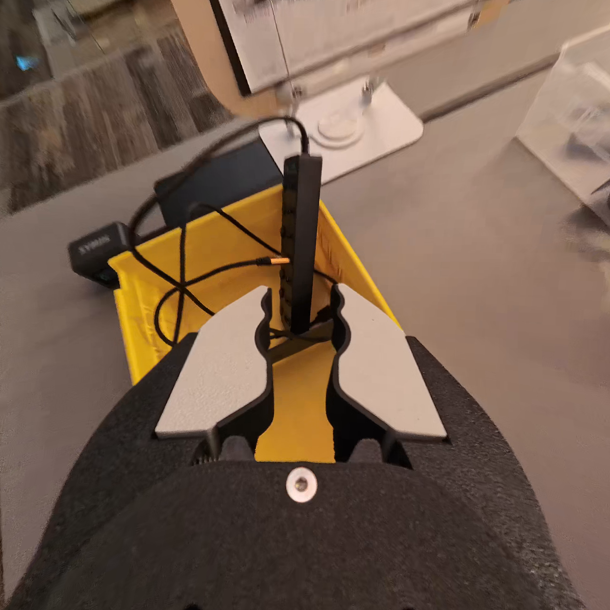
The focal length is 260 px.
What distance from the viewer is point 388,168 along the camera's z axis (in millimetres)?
377

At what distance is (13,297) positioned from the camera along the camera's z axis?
1.208ft

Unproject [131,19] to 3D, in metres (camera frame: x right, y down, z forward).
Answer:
(-1.339, -2.199, 1.974)

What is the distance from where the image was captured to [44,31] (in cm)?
207.5

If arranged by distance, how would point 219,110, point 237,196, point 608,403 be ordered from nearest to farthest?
point 608,403, point 237,196, point 219,110

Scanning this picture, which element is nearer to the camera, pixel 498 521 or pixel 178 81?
pixel 498 521

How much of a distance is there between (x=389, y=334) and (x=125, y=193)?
0.490 metres

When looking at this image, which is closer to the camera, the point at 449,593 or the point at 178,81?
the point at 449,593

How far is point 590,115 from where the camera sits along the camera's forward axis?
0.284 m

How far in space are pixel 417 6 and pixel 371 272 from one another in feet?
0.834

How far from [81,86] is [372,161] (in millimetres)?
2508

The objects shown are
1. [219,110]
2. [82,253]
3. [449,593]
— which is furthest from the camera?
[219,110]

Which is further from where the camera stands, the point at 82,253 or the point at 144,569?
the point at 82,253

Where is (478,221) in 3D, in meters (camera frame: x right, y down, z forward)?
(0.227, -0.109, 0.336)

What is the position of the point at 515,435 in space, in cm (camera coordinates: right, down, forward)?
(21.0, 13.0, 25.7)

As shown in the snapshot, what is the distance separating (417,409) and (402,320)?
251 millimetres

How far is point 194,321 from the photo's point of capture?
0.328 m

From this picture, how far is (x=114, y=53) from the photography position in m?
1.847

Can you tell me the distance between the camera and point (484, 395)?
10.67 inches

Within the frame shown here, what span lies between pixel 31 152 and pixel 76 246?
2.124m

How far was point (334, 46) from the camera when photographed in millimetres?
239

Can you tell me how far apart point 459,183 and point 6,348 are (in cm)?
65.6

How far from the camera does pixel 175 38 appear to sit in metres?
1.826
